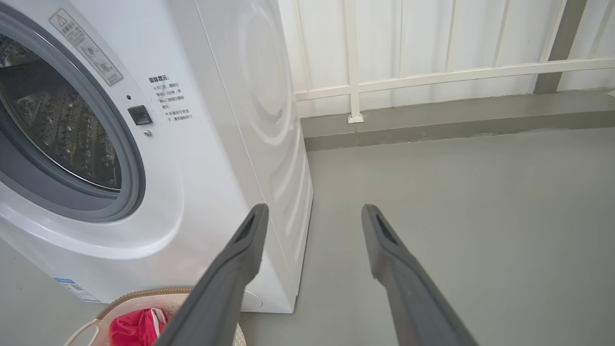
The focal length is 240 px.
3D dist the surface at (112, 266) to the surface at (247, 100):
44.1 cm
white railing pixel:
(433, 77)
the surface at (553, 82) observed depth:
102.0 cm
